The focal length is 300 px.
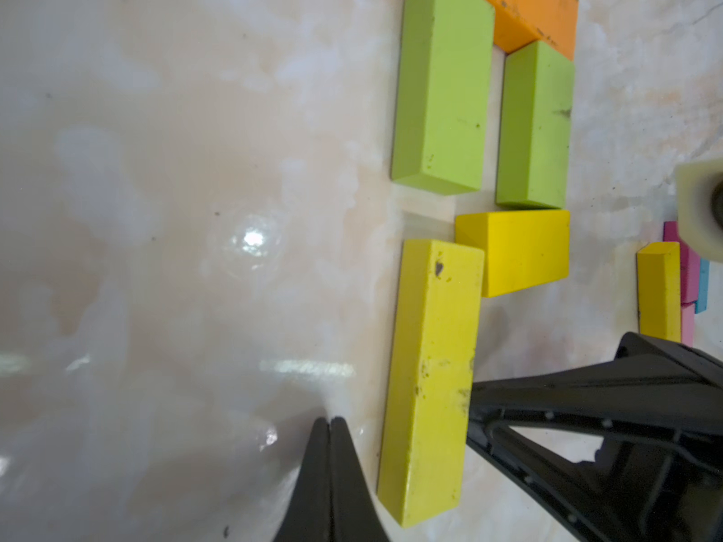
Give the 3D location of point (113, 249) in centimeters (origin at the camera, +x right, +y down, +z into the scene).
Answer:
(-5.6, -0.4, 6.3)

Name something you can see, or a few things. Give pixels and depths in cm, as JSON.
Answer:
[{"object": "pink block", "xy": [688, 262], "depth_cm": 25.9}, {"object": "long yellow block", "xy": [429, 375], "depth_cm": 9.9}]

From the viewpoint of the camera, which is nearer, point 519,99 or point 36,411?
point 36,411

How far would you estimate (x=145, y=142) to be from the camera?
0.065 m

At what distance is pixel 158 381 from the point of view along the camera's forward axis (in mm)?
70

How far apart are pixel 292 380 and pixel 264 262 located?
1.36 inches

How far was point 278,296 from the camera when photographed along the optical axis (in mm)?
86

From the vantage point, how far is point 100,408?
0.064 m

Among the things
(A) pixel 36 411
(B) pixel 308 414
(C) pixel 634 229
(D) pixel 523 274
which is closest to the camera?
(A) pixel 36 411

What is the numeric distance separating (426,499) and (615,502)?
6.7 cm

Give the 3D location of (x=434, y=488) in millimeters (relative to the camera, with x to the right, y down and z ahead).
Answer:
(23, 67, 104)

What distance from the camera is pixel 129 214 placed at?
0.211 feet

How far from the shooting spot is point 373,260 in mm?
105

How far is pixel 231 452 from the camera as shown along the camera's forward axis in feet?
0.269

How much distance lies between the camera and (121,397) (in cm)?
6.6

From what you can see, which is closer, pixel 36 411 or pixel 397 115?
pixel 36 411

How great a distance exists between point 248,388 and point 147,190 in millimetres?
55

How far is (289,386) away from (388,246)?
54mm
